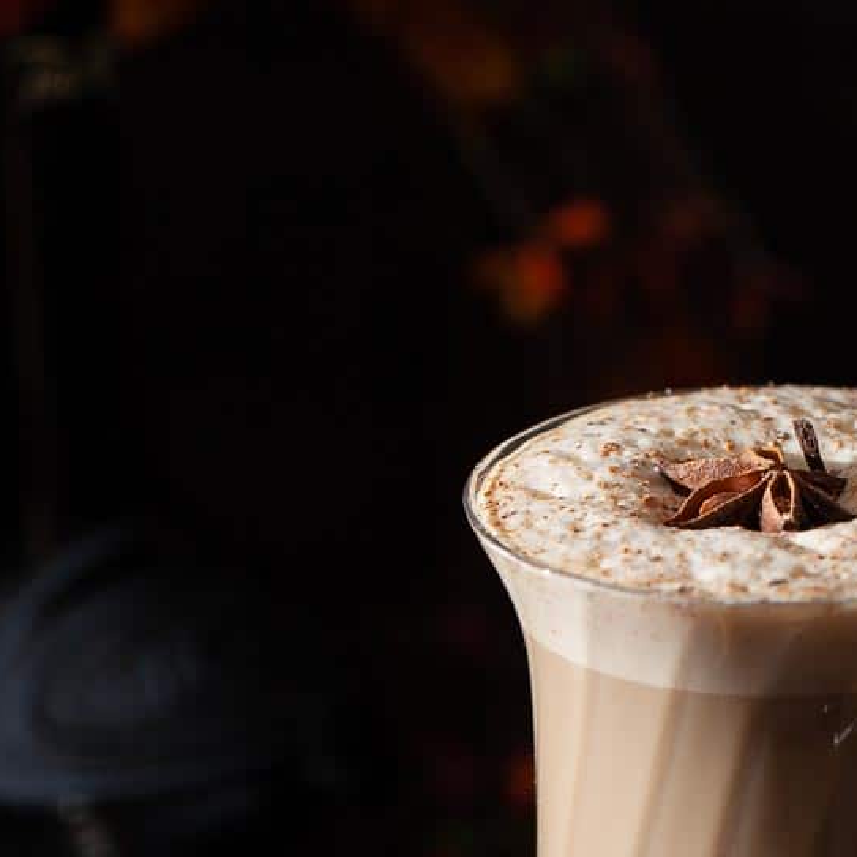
Q1. Pixel (x=330, y=152) nearer to the lens than pixel (x=707, y=554)? Return a boolean.
A1. False

Q2. How far off is the star anise on foam seen at (x=758, y=488) from whoever took this picture?
A2. Approx. 589 mm.

Q3. Judging from the image, how far is pixel (x=625, y=166) from the star anise on foam seen at (x=758, y=488)?
A3. Approx. 328 mm.

Q4. In this image, is pixel (x=625, y=166) over 400 mm away from the camera? Return a boolean.
A4. True

Q5. Camera distance of pixel (x=33, y=11)?
A5. Approx. 797 mm.

Q6. Estimate how far pixel (x=33, y=11) lies from pixel (x=707, y=554) in the physical scene.
A6. Approx. 270 mm.

